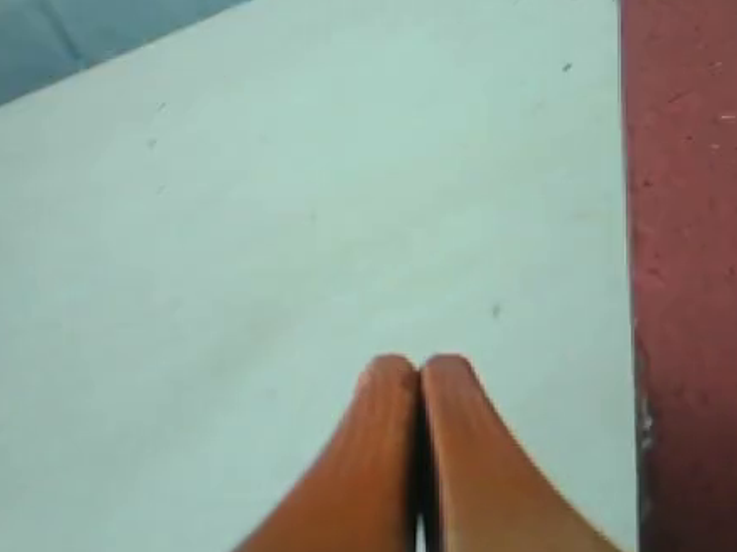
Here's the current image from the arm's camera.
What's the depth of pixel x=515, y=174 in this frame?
About 34.7 centimeters
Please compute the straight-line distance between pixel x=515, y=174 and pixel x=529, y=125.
About 2.6 centimeters
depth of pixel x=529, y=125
About 35.7 centimeters
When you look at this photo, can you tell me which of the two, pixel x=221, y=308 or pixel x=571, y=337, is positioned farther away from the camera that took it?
Pixel x=221, y=308
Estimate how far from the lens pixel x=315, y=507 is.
About 8.1 centimeters
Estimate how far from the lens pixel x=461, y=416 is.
About 9.7 centimeters
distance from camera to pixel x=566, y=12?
About 38.0 centimeters
